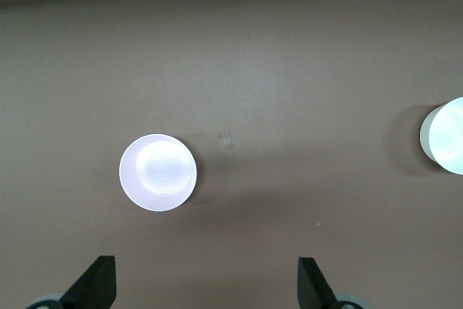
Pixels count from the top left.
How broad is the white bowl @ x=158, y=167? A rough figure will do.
0.12 metres

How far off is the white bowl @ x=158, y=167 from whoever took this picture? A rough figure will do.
0.51 metres

